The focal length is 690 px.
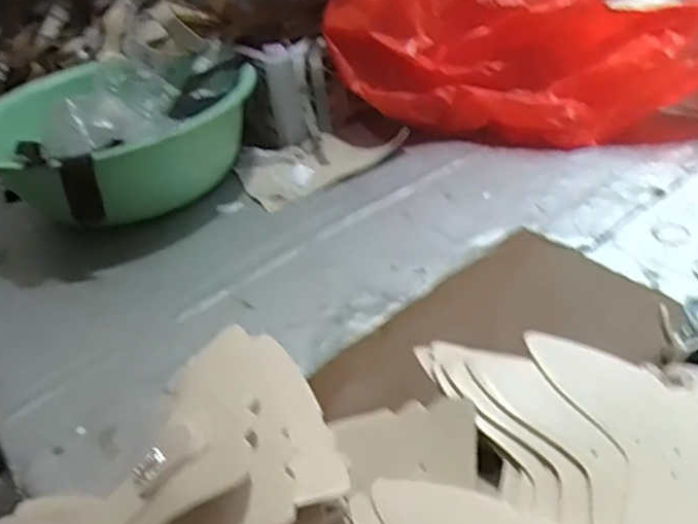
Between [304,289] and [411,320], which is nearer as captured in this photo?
[411,320]

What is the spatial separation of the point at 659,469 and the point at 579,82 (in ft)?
1.721

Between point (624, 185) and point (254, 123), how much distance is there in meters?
0.487

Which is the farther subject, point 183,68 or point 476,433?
point 183,68

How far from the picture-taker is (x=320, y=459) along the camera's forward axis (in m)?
0.399

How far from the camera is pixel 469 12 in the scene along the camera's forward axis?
0.846m

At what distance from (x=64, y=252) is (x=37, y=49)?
19.92 inches

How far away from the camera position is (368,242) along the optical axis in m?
0.671

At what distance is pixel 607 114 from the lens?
2.505 ft

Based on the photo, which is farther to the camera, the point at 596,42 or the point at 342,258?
the point at 596,42

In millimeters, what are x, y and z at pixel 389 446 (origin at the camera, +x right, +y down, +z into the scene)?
(26, 116, 437)

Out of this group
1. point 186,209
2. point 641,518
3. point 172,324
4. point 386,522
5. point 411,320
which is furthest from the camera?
point 186,209

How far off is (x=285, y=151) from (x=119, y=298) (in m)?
0.288

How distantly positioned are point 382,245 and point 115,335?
253 mm

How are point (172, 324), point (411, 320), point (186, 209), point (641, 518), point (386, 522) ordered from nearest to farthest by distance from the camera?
point (641, 518) → point (386, 522) → point (411, 320) → point (172, 324) → point (186, 209)

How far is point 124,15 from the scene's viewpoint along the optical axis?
953 millimetres

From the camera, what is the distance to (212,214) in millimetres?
770

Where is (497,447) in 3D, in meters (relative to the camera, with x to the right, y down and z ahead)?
(0.087, 0.108, 0.401)

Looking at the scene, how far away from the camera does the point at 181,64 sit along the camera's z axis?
0.841 meters

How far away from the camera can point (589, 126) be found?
0.776 m

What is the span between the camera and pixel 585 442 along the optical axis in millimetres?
392

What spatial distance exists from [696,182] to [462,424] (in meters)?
0.424

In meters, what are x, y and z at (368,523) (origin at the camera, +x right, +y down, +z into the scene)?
(0.011, 0.148, 0.396)
